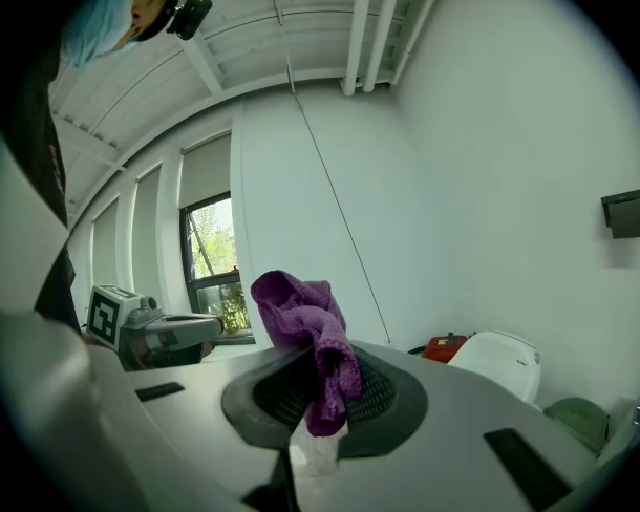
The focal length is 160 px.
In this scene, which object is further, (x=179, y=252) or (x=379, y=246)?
(x=179, y=252)

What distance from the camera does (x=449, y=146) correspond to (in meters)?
0.743

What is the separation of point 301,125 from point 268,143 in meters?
0.315

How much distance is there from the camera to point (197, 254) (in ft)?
4.509

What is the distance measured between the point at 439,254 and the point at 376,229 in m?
0.532

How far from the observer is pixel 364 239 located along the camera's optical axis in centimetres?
102.5

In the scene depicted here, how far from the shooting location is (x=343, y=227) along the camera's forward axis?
3.391 feet

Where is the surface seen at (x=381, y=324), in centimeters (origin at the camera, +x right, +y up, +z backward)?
(42.0, -47.3, -98.7)

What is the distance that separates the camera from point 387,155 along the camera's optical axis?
1062 mm

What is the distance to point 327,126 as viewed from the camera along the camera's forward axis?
1089 millimetres

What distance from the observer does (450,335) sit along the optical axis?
0.753 meters

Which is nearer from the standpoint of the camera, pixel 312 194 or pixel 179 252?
pixel 312 194

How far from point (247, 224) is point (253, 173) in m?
0.396

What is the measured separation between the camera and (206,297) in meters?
1.393

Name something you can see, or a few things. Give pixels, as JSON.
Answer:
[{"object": "toilet", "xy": [498, 362]}, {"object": "purple cloth", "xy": [311, 334]}]

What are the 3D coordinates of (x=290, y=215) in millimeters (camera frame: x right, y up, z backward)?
(-203, 274, -1047)

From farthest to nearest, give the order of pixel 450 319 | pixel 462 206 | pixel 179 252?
1. pixel 179 252
2. pixel 450 319
3. pixel 462 206

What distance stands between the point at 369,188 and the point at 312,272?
71.5cm
